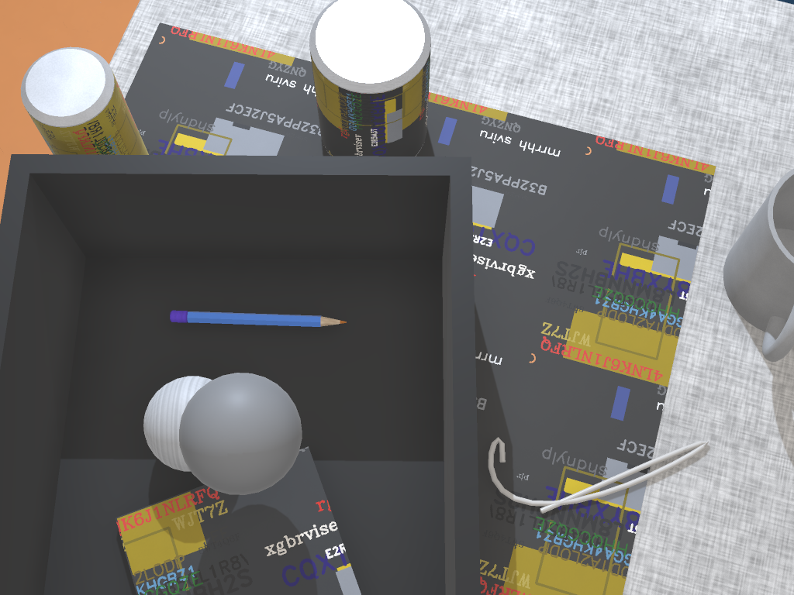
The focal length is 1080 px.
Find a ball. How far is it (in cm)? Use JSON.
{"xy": [240, 434], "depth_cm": 55.8}
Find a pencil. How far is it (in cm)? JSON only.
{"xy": [252, 318], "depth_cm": 68.8}
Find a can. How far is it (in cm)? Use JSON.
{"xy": [371, 77], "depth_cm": 63.8}
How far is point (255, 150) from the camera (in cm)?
74.5
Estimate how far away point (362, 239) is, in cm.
68.3
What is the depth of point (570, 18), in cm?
78.6
